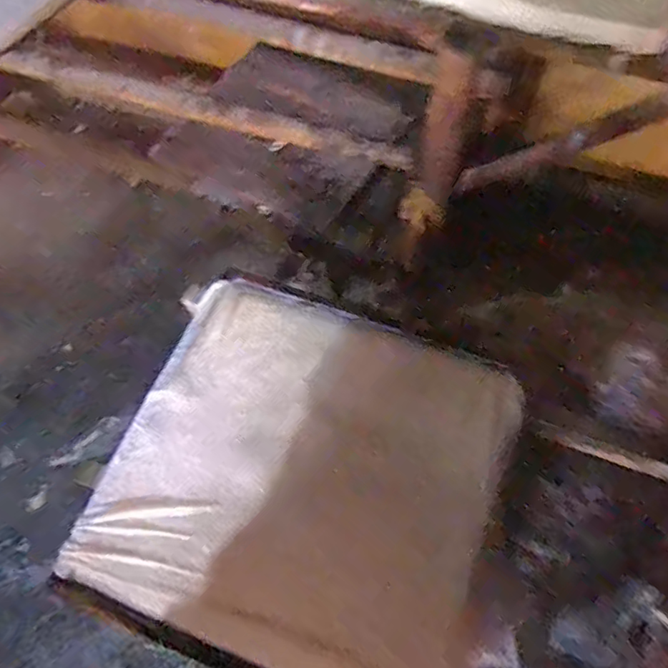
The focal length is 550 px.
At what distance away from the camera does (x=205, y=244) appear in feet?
4.450

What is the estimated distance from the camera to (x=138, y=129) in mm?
1192

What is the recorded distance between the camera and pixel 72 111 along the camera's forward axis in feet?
3.753

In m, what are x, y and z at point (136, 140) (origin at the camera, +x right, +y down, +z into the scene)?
(-0.429, -0.428, 1.211)

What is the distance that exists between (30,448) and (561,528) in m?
1.238

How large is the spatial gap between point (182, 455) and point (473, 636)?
1.724 ft

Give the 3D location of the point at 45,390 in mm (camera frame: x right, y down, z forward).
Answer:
(-662, 126, 1340)

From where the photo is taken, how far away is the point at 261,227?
4.274ft

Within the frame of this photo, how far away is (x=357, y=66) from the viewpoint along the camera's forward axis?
1273 millimetres

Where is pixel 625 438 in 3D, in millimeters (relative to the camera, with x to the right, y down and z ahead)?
(700, 249, 1283)

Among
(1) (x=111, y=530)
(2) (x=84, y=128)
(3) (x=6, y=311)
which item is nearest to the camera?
(1) (x=111, y=530)

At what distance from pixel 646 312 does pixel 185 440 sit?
3.605 ft

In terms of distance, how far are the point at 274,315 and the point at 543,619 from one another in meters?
0.913

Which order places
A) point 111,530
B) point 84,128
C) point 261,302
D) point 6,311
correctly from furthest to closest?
point 6,311 → point 84,128 → point 261,302 → point 111,530

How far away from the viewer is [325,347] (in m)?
0.917

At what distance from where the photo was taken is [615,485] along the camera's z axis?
1240 millimetres

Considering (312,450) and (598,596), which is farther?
(598,596)

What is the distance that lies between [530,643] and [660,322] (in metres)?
0.789

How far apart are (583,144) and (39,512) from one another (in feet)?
4.507

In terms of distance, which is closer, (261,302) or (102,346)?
(261,302)

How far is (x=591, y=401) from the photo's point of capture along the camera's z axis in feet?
4.382

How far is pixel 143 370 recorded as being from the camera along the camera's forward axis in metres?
1.414

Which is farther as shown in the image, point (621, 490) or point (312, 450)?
point (621, 490)
